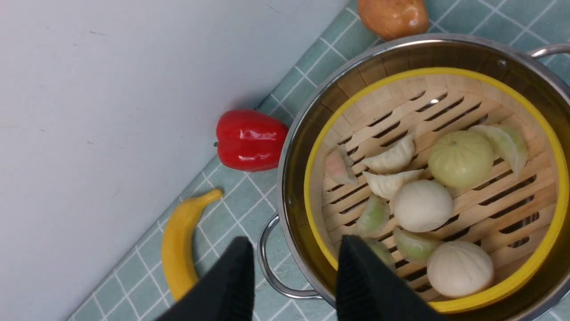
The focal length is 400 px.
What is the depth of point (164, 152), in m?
0.423
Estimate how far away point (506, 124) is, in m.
0.342
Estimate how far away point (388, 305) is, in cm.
7.9
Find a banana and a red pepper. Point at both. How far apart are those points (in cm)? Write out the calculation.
Banana: at (181, 274), depth ≈ 47.9 cm
Red pepper: at (250, 132), depth ≈ 43.8 cm
Offset in the image plane ≈ 18.7 cm
Depth offset = 47.9 - 43.8 = 4.1 cm
Straight-line distance = sqrt(offset in the image plane^2 + depth offset^2) = sqrt(18.7^2 + 4.1^2) = 19.1 cm
